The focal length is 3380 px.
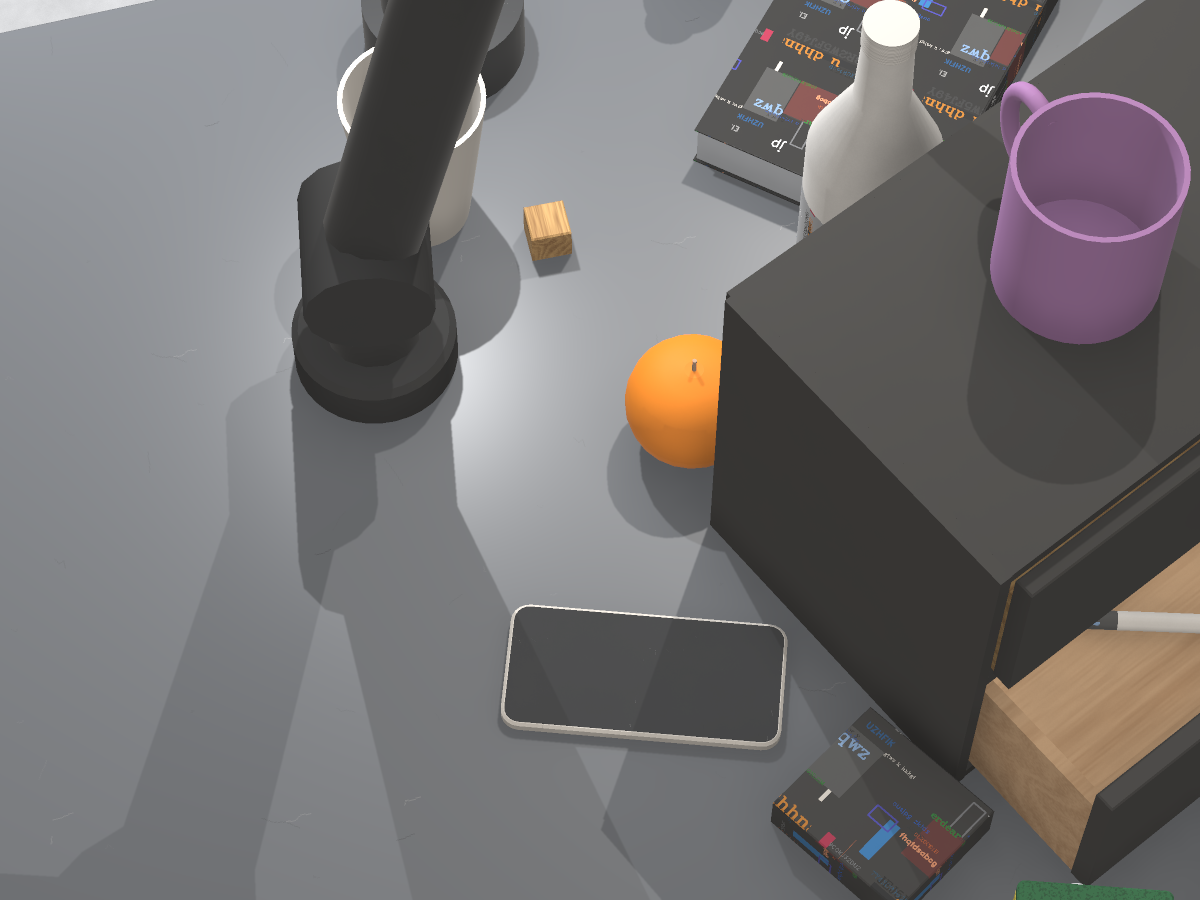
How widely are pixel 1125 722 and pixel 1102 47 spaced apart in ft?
1.230

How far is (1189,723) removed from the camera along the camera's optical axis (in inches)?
69.59

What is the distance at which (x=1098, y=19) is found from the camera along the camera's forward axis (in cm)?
213.3

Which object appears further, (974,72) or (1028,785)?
(974,72)

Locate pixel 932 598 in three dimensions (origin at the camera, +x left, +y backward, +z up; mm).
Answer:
(-171, -1744, -77)

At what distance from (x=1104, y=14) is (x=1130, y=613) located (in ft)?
1.421

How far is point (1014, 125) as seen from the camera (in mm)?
1744

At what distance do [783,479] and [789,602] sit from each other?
126 mm

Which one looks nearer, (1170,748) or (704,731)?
(1170,748)

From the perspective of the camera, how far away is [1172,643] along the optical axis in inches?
75.13

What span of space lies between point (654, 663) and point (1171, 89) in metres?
0.428

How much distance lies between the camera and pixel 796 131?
205.1 centimetres

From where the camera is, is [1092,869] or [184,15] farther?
[184,15]

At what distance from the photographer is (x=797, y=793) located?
1845 mm

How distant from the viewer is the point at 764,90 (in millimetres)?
2065

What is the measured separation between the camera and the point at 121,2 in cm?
330.2

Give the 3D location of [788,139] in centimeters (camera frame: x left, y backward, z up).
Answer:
(-11.4, -204.8, 18.8)
